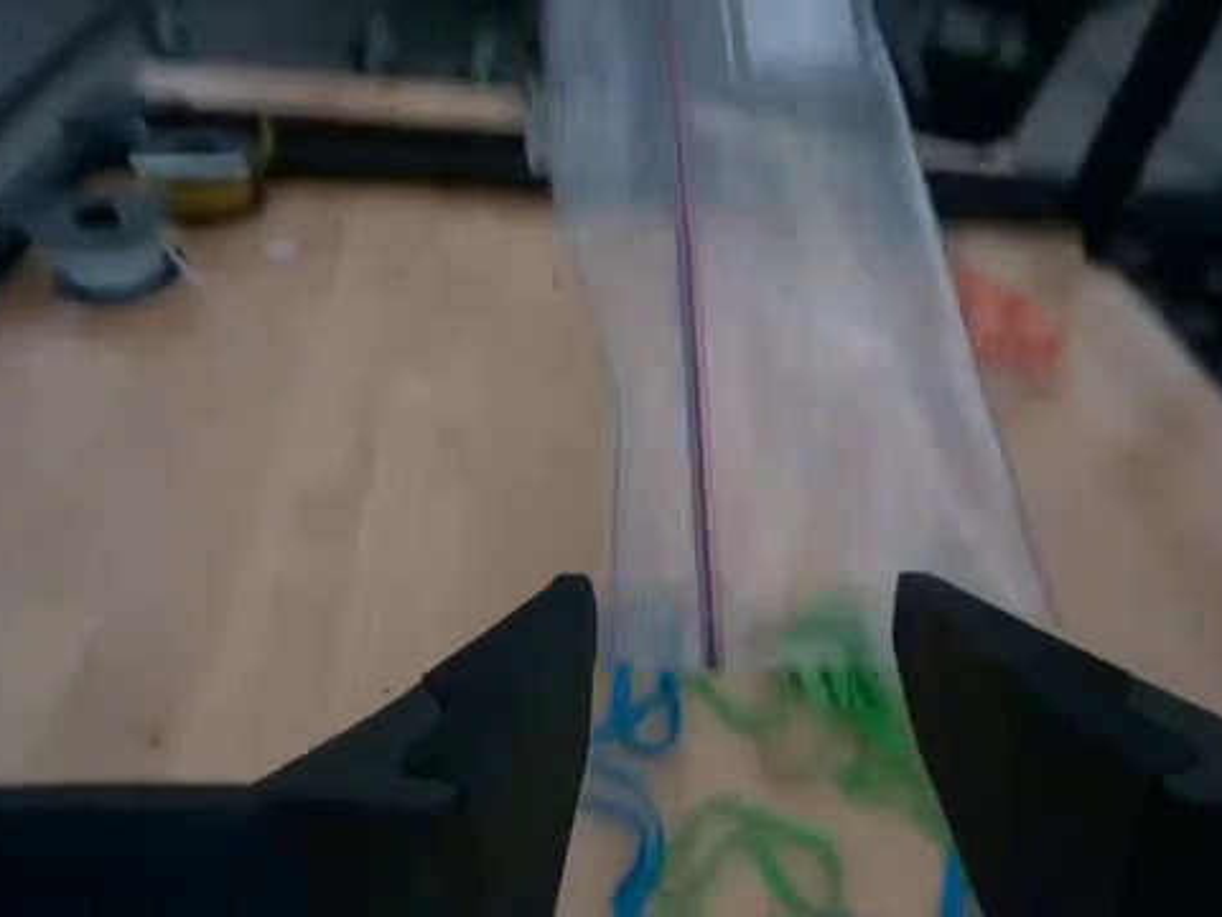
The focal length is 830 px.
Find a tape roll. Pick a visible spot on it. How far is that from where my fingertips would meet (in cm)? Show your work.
Where the fingertips would meet: pixel (756, 610), depth ≈ 11.0 cm
Tape roll: pixel (100, 233), depth ≈ 42.9 cm
Ahead = object depth - fingertip depth = 42.9 - 11.0 = 31.9 cm
Right of the fingertips ≈ -31.5 cm
Down from the fingertips ≈ -14.2 cm
Total distance = √(ahead² + right² + down²) = √(31.9² + (-31.5)² + (-14.2)²) = 47.0 cm
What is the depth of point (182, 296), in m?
0.451
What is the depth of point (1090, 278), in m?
0.616
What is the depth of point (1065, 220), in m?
0.663
